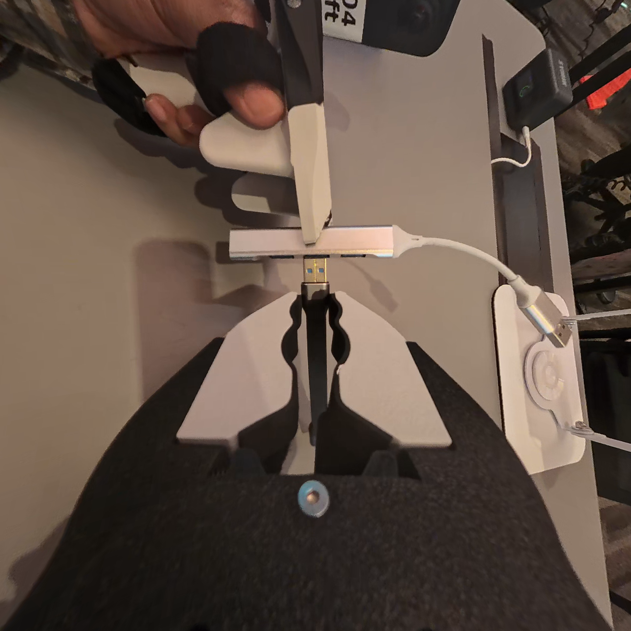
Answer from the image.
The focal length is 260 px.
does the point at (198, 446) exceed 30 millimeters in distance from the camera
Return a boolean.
true
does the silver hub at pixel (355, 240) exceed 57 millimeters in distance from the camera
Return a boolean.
true
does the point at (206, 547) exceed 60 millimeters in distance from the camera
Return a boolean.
false
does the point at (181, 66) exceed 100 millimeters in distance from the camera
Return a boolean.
true
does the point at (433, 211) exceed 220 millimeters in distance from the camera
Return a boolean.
true
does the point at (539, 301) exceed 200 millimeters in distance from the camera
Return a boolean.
false
